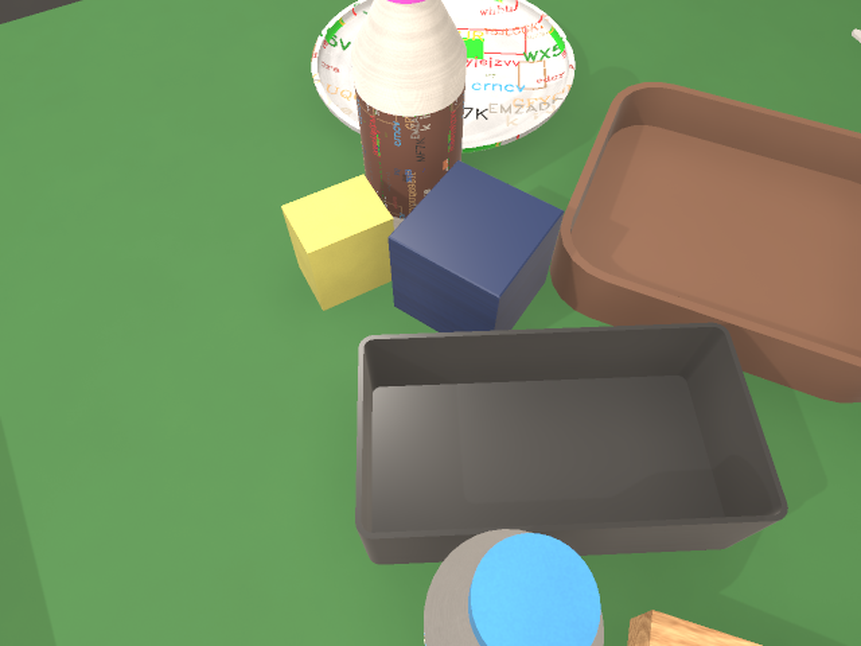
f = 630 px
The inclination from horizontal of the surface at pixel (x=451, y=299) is 90 degrees.
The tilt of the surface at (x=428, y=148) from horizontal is 90 degrees.
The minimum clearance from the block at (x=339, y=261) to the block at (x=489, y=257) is 0.01 metres.
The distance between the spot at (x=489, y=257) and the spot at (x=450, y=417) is 0.09 metres.
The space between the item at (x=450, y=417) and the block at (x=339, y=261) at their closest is 0.06 metres.
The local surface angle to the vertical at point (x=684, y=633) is 81 degrees.
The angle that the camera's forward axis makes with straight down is 31 degrees.
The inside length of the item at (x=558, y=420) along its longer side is 0.17 metres.
